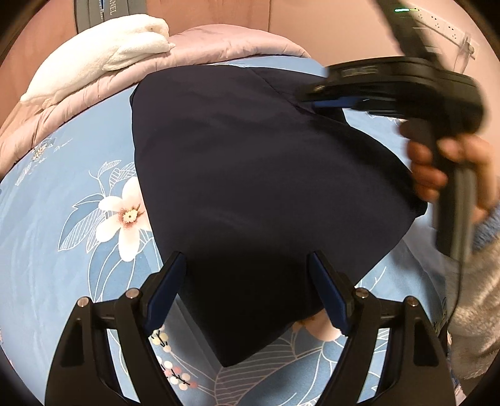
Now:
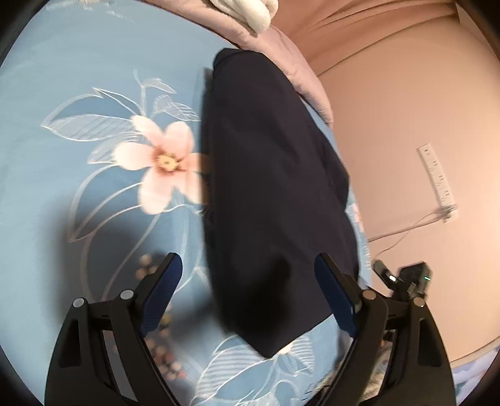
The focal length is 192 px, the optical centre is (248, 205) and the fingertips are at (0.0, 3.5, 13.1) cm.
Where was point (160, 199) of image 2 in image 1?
[133, 245]
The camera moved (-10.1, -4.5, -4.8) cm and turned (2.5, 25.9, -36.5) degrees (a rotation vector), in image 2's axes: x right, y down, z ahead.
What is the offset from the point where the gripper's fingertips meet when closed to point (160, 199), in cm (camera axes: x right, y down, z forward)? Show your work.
In image 1: (133, 245)
Lens distortion: too large to triangulate
Depth by eye ≈ 14.1 cm
Right of the camera ≈ -7.0 cm
Down from the camera ≈ -0.5 cm
From the fingertips = (right, down, depth) - fingertips = (-7.0, -0.5, 14.1) - (0.0, 3.5, 13.1) = (-7.0, -4.0, 1.0) cm
Would closing now pinch that exact spot? no
